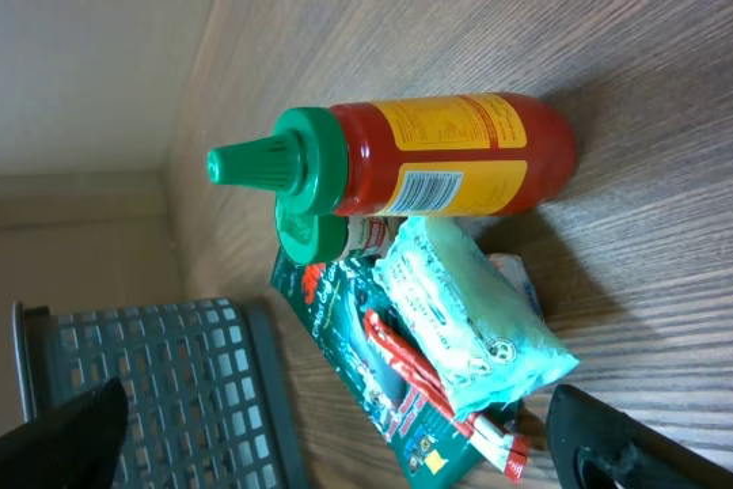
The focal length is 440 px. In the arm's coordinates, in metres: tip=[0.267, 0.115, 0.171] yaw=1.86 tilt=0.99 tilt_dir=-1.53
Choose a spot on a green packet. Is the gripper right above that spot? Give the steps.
Green packet: at (330, 291)
Spot straight below the gripper: (678, 272)
Error right in the picture ≈ -0.262 m
Error up in the picture ≈ -0.080 m
Picture right, in the arm's axes = (cos(yaw), sin(yaw)) = (cos(1.86), sin(1.86)) = (-0.285, 0.958)
Picture up, in the arm's axes = (-sin(yaw), cos(yaw)) = (-0.958, -0.285)
Move = error right × picture right + error up × picture up = -0.262 × (-0.285, 0.958) + (-0.080) × (-0.958, -0.285) = (0.151, -0.228) m
Goal = tip + move = (0.267, 0.115) + (0.151, -0.228) = (0.418, -0.113) m
Distance to move = √(0.151² + (-0.228)²) = 0.273 m
Lined up (within 0.02 m)? 0.273 ≥ 0.02, so no
